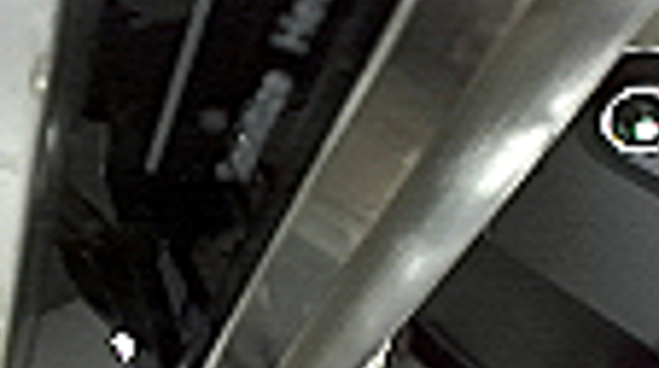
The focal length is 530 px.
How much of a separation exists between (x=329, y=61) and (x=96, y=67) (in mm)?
46

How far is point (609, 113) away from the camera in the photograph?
1.258 ft

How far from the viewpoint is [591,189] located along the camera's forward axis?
16.60 inches

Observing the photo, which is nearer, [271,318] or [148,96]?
[148,96]

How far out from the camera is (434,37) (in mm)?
112

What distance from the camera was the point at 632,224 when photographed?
41.3 centimetres

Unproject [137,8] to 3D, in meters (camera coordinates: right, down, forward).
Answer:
(-0.035, -0.033, 0.102)

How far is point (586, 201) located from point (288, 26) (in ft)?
1.292

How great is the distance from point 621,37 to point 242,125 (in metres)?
0.102

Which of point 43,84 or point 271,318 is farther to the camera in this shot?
point 271,318

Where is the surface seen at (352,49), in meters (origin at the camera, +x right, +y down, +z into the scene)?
(0.005, -0.029, 0.114)

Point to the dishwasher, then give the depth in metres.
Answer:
[236, 119], 0.123 metres

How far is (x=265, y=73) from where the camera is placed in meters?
0.116

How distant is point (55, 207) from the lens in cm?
13.1

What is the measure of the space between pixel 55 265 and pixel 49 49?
0.063m

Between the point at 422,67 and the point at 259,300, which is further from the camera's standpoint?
the point at 259,300

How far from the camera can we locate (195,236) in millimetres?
146

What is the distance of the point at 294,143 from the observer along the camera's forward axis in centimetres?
12.8
